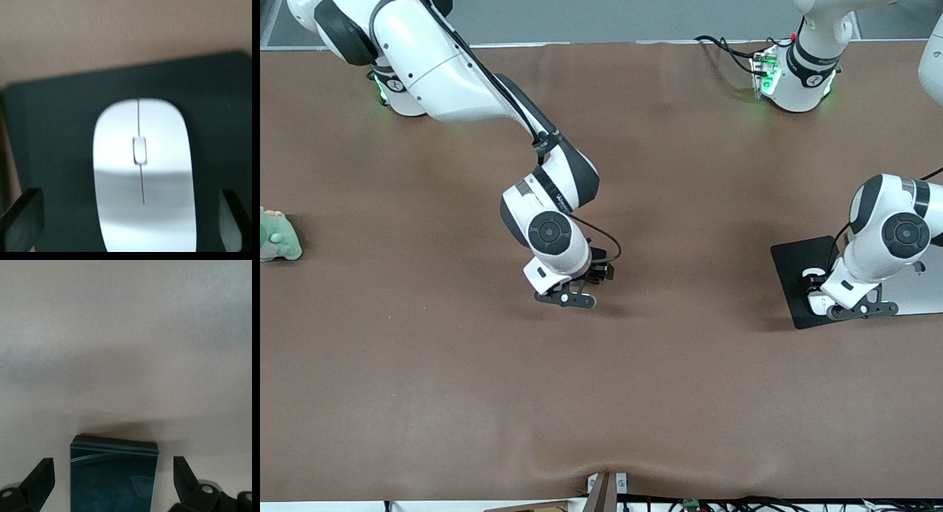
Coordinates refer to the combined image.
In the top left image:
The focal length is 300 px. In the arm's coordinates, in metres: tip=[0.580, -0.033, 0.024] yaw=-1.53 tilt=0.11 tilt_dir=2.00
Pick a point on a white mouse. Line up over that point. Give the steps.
White mouse: at (144, 175)
Going straight down, the gripper lands at: (133, 198)
Gap right in the picture ≈ 0.006 m
Gap up in the picture ≈ 0.015 m
Picture right, in the arm's axes = (cos(yaw), sin(yaw)) = (cos(-1.53), sin(-1.53)) = (0.041, -0.999)
Picture up, in the arm's axes = (-sin(yaw), cos(yaw)) = (0.999, 0.041)
Move = gap right * picture right + gap up * picture up = 0.006 * (0.041, -0.999) + 0.015 * (0.999, 0.041) = (0.015, -0.005) m
Target = tip + move = (0.580, -0.033) + (0.015, -0.005) = (0.595, -0.038) m
Length of the move = sqrt(0.015^2 + (-0.005)^2) = 0.016 m
Lined up before the move (within 0.02 m)? 0.016 < 0.02, so yes
